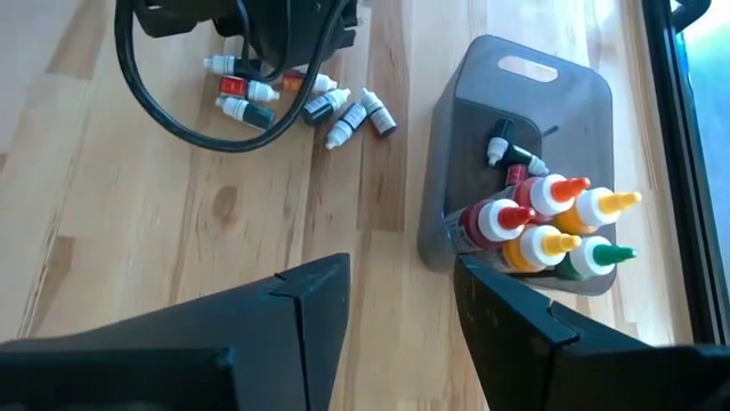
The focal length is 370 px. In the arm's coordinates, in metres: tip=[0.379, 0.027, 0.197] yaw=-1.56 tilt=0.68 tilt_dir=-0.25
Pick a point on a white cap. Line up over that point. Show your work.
White cap: at (497, 146)
Where the gripper would land: (333, 299)
Gap right in the picture ≈ 0.150 m
Gap up in the picture ≈ 0.142 m
Picture right, in the arm's axes = (cos(yaw), sin(yaw)) = (cos(-1.56), sin(-1.56)) = (0.011, -1.000)
Picture up, in the arm's axes = (-sin(yaw), cos(yaw)) = (1.000, 0.011)
Move = gap right × picture right + gap up × picture up = 0.150 × (0.011, -1.000) + 0.142 × (1.000, 0.011) = (0.144, -0.148) m
Goal = tip + move = (0.379, 0.027) + (0.144, -0.148) = (0.523, -0.121) m
Distance to move = √(0.144² + (-0.148)²) = 0.206 m
Lined up already (within 0.02 m)? 0.206 ≥ 0.02, so no
